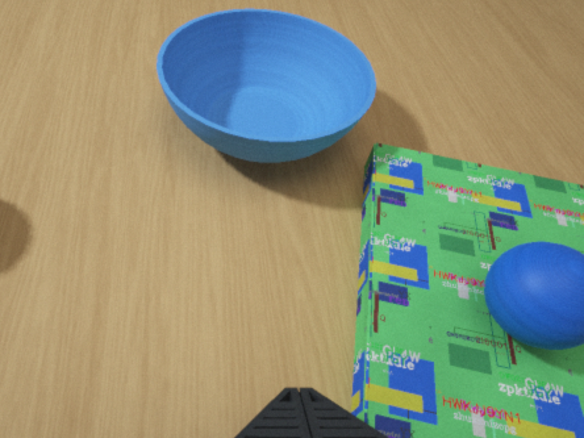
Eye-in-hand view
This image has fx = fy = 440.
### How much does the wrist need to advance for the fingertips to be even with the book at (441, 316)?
About 0.041 meters

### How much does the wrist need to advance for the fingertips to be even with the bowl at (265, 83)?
About 0.192 meters

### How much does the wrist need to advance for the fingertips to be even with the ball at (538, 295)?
About 0.016 meters

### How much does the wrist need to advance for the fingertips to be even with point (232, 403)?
About 0.022 meters

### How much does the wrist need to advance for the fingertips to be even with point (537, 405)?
About 0.012 meters

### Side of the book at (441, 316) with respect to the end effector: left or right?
Right

